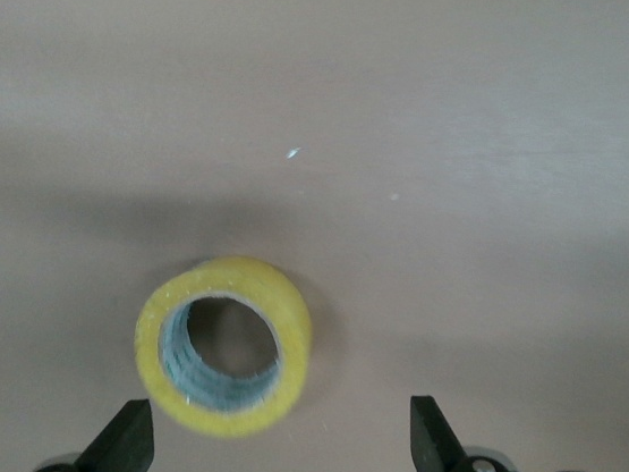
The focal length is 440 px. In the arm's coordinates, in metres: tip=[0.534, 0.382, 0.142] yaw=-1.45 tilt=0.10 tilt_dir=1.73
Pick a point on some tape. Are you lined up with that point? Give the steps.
Tape: at (211, 402)
Spot straight below the gripper: (314, 308)
Error right in the image ≈ -0.063 m
Error up in the image ≈ -0.052 m
Image right, in the arm's axes = (cos(yaw), sin(yaw)) = (cos(-1.45), sin(-1.45)) = (0.121, -0.993)
Image up, in the arm's axes = (-sin(yaw), cos(yaw)) = (0.993, 0.121)
Move = error right × image right + error up × image up = -0.063 × (0.121, -0.993) + (-0.052) × (0.993, 0.121) = (-0.059, 0.056) m
Goal = tip + move = (0.534, 0.382) + (-0.059, 0.056) = (0.475, 0.438) m
Distance to move = √((-0.059)² + 0.056²) = 0.081 m
Lined up (within 0.02 m)? 0.081 ≥ 0.02, so no
